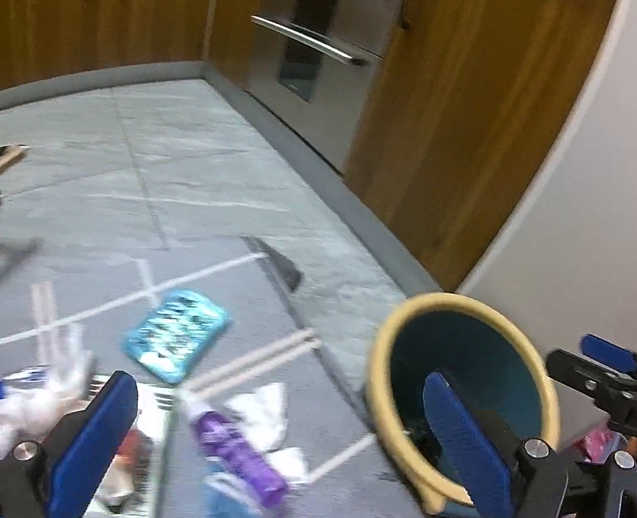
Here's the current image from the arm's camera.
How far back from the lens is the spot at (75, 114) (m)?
about 1.022 meters
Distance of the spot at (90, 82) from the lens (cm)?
about 116.3 centimeters
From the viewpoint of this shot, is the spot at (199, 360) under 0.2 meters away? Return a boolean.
false
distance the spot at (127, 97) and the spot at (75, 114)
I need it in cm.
about 24.1 centimeters
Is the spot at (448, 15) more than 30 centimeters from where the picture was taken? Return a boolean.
true
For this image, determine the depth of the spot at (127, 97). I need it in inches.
about 46.9 inches
